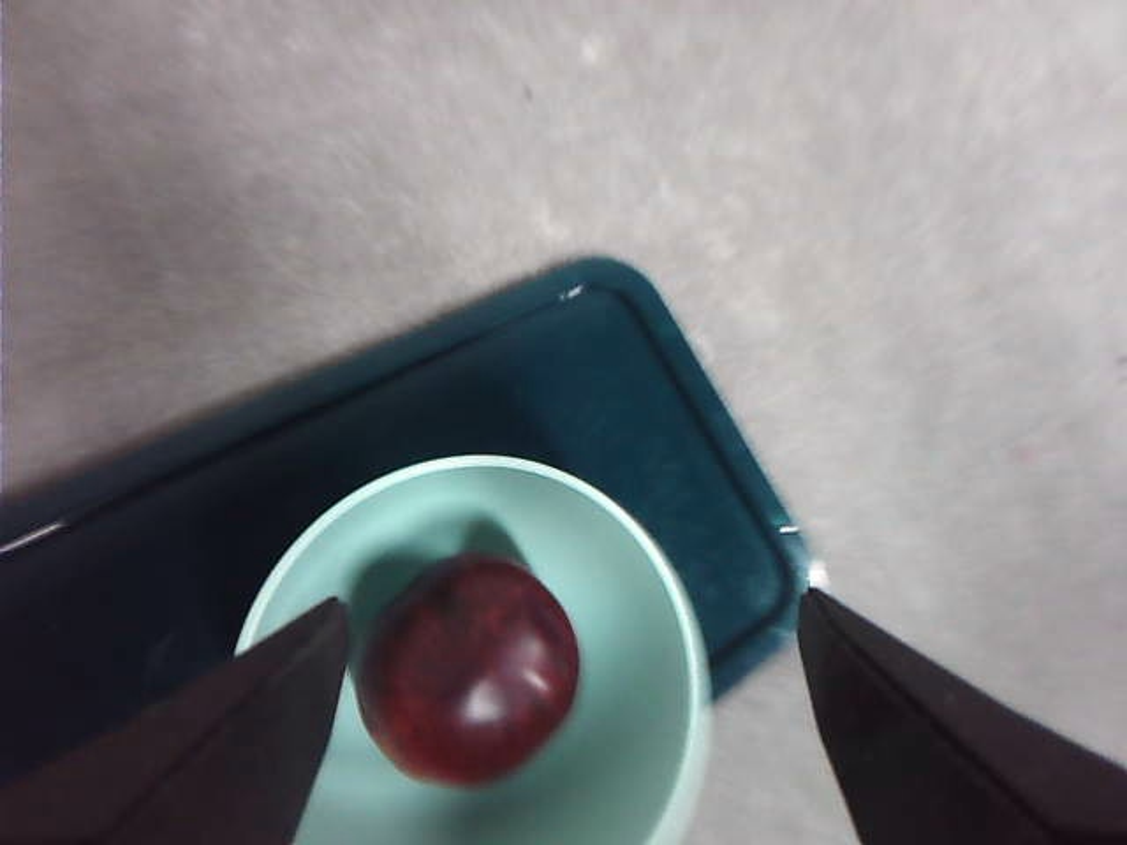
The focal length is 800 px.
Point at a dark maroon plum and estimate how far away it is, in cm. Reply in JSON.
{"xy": [469, 668], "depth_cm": 21.3}
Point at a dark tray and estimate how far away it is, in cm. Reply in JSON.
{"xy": [615, 386], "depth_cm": 30.3}
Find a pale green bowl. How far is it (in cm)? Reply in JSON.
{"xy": [654, 581], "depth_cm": 23.0}
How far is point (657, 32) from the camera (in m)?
0.362
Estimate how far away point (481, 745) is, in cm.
21.3
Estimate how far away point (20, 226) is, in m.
0.250
